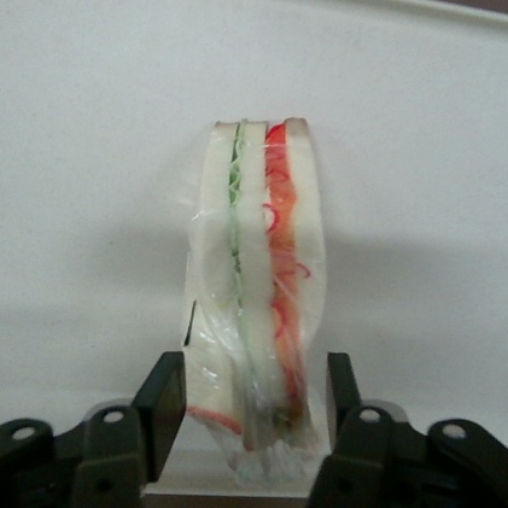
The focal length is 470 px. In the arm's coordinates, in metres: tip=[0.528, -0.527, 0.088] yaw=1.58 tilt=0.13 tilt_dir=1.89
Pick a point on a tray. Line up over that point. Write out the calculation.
Tray: at (76, 64)
Going straight down, the gripper lands at: (257, 369)
Offset right in the picture ≈ -0.078 m
Offset up in the picture ≈ 0.121 m
Picture right, in the arm's axes = (cos(yaw), sin(yaw)) = (cos(1.58), sin(1.58)) = (-0.009, 1.000)
Picture up, in the arm's axes = (-sin(yaw), cos(yaw)) = (-1.000, -0.009)
Move = offset right × picture right + offset up × picture up = -0.078 × (-0.009, 1.000) + 0.121 × (-1.000, -0.009) = (-0.120, -0.079) m
Goal = tip + move = (0.528, -0.527) + (-0.120, -0.079) = (0.408, -0.606) m
Length of the move = √((-0.120)² + (-0.079)²) = 0.144 m
Lined up before the move (within 0.02 m)? 0.144 ≥ 0.02, so no
